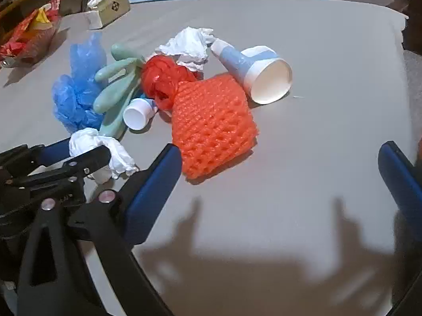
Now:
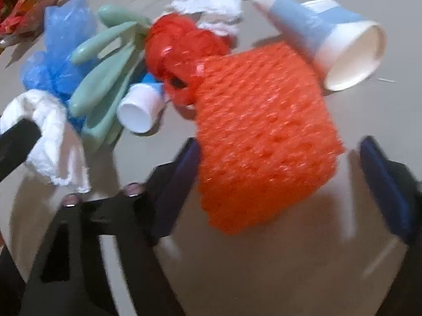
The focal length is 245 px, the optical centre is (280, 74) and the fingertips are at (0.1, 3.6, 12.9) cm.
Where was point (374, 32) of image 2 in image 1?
[282, 65]
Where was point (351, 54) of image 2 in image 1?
[264, 80]
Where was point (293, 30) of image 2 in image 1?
[232, 67]
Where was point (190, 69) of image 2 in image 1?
[171, 87]
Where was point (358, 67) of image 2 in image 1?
[276, 88]
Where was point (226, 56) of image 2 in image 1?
[194, 82]
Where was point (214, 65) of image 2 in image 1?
[186, 85]
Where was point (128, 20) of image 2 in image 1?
[130, 57]
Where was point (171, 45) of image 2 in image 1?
[160, 74]
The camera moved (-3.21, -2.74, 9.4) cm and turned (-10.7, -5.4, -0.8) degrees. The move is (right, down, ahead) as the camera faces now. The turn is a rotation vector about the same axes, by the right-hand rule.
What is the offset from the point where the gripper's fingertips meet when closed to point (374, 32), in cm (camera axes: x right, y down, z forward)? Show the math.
In image 1: (282, 65)
Lens distortion: too large to triangulate
Depth: about 13.7 cm
Right of the camera: about 5.7 cm
Down from the camera: about -2.5 cm
Offset = (right, down, depth) - fingertips = (5.7, -2.5, 13.7) - (0.1, 3.6, 12.9) = (5.6, -6.1, 0.8) cm
Between the fingers? no
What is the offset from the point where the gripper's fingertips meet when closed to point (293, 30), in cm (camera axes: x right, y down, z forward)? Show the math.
In image 1: (232, 67)
Lens distortion: small
Without the rotation = (232, 67) rotated by (10.7, 5.4, 0.8) degrees = (255, 20)
Parallax in x = 255 - 293 = -38 px
Pixels from centre = 255 - 280 = -25 px
Depth = (focal length * move right - pixels from centre * move ahead) / parallax = (245 * (-3.21) - (-25) * 9.4) / (-38) = (-786.45 - (-235)) / (-38) = -551.45 / (-38) = 14.5 cm
Right of the camera = (x - centre x) * depth / focal length = (293 - 280) * 14.5 / 245 = 0.8 cm
Down from the camera = (y - centre y) * depth / focal length = (30 - 74) * 14.5 / 245 = -2.6 cm
Offset = (right, down, depth) - fingertips = (0.8, -2.6, 14.5) - (0.1, 3.6, 12.9) = (0.7, -6.2, 1.6) cm
Between the fingers? no
